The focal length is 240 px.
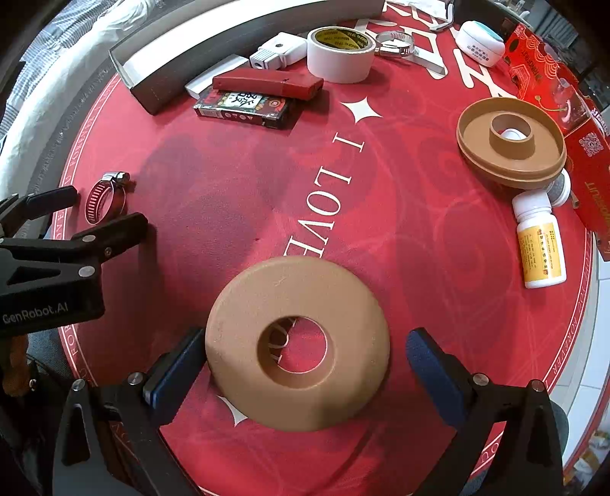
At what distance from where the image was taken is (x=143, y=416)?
0.153ft

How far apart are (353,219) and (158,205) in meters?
0.117

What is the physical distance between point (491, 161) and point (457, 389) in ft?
0.439

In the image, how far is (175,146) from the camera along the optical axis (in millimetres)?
126

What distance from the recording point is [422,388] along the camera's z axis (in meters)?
0.106

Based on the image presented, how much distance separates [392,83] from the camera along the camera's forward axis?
13.4cm

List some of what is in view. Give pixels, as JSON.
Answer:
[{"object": "tan ring", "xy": [297, 343]}]

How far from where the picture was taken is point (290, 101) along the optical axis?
120 mm

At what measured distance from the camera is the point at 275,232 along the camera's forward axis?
118 mm

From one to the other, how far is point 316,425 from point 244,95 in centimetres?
19.0

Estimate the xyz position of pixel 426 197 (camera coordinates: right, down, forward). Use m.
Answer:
(0.069, -0.037, 0.121)

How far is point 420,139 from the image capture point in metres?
0.126

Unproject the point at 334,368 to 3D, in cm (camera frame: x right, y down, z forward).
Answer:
(1.2, 4.6, 9.3)

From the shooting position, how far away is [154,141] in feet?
0.419

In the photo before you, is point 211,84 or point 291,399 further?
point 211,84

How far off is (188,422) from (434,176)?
21.3cm

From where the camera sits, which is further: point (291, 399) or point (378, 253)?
point (378, 253)
